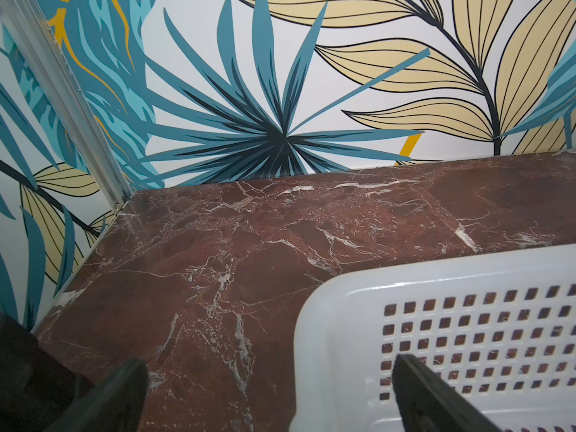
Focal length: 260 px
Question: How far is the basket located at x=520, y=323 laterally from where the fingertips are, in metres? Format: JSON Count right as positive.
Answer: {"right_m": 0.136}

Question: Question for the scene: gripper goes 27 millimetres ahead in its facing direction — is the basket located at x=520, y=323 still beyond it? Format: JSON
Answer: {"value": true}

